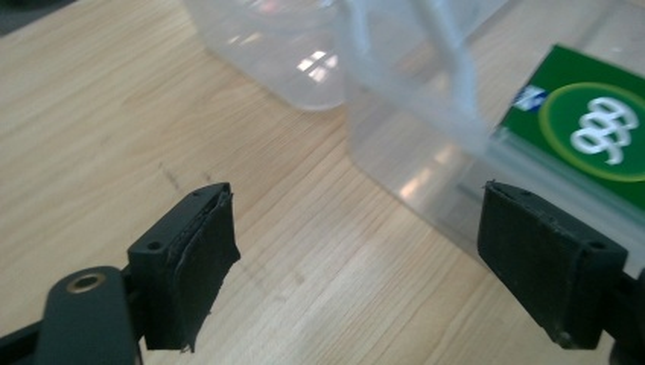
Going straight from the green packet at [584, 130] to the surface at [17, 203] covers 354 millimetres.
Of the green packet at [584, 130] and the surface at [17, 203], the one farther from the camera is the surface at [17, 203].
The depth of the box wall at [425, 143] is 166 millimetres.
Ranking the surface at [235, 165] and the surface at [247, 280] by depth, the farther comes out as the surface at [235, 165].
